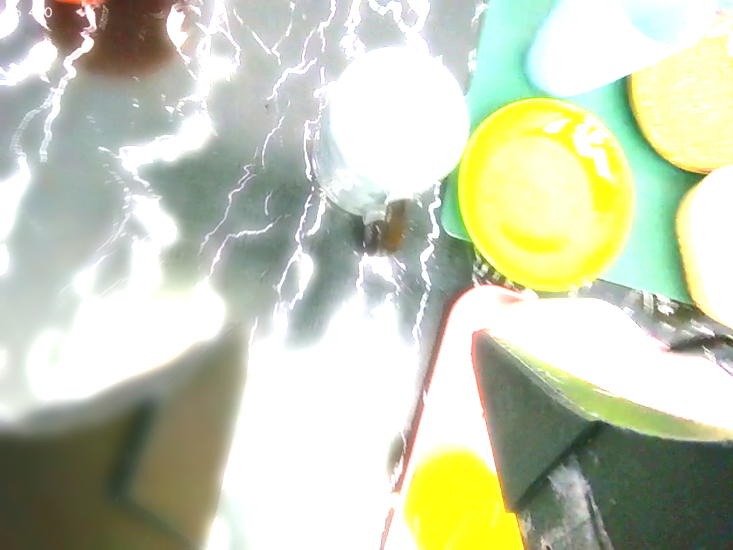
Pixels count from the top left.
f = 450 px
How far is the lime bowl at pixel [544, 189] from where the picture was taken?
~360 millimetres

